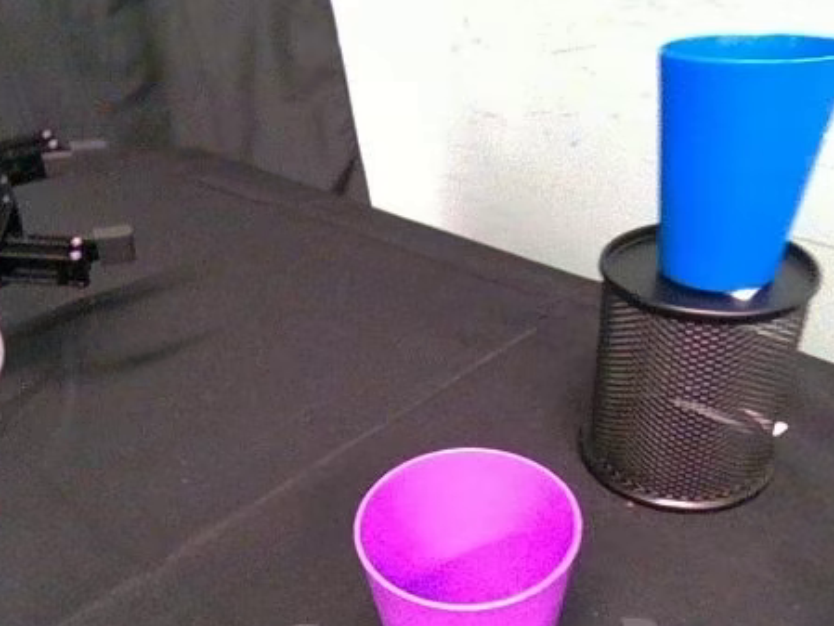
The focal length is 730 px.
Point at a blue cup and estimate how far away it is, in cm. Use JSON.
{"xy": [749, 101], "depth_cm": 23.1}
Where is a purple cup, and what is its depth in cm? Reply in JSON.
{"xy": [469, 534], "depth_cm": 24.3}
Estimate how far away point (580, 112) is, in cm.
76.9
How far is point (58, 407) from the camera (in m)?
0.414
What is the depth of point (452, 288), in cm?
50.7
